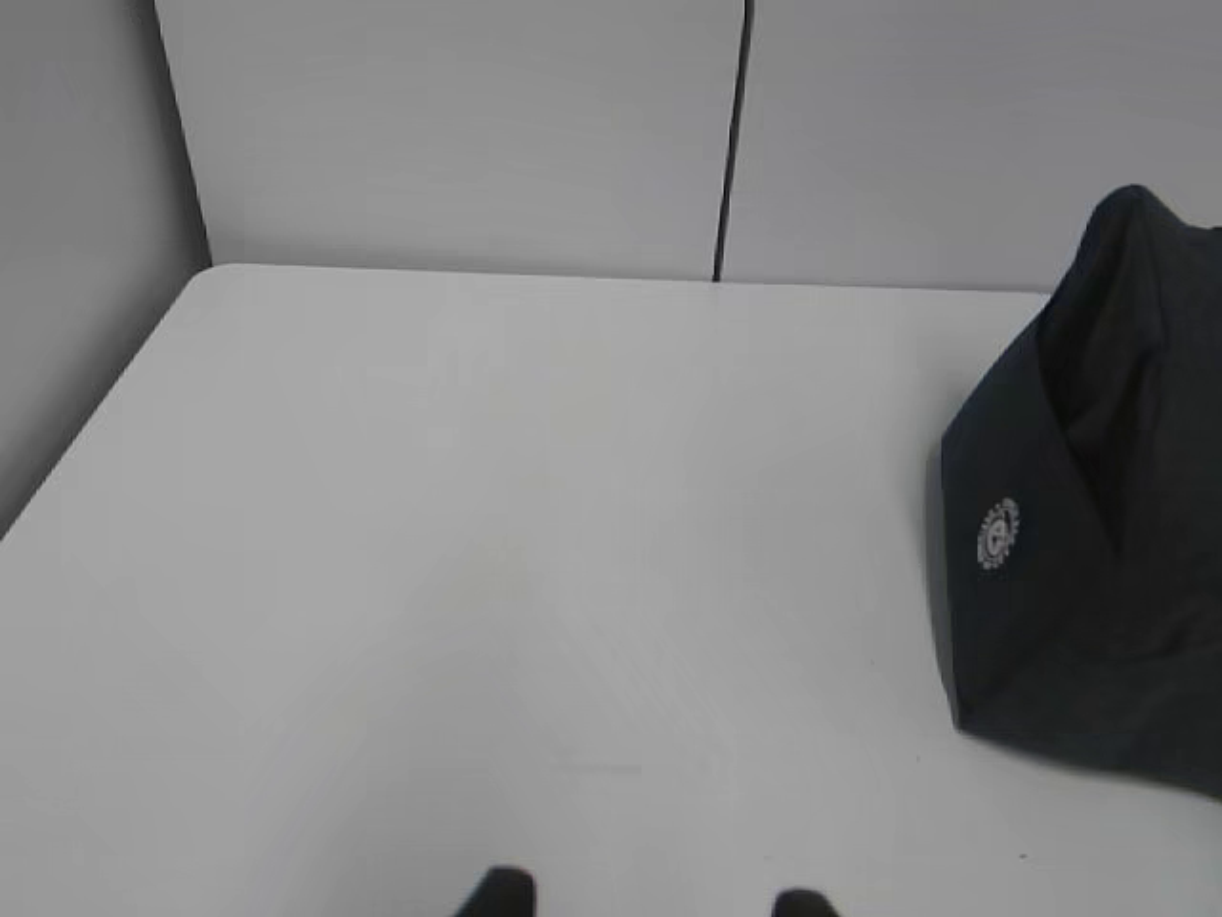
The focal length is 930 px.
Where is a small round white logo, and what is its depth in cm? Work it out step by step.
Position in the image: (999, 530)
Edge pixels: (981, 567), (1013, 503)
Size in the image = √((1013 - 981)² + (567 - 503)²) = 72 px
Physical size ≈ 3.2 cm
Distance = focal length × physical size / size in the image = 930 × 3.2 / 72 = 41.3 cm
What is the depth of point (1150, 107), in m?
0.595
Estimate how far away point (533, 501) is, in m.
0.495
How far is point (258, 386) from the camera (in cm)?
54.9
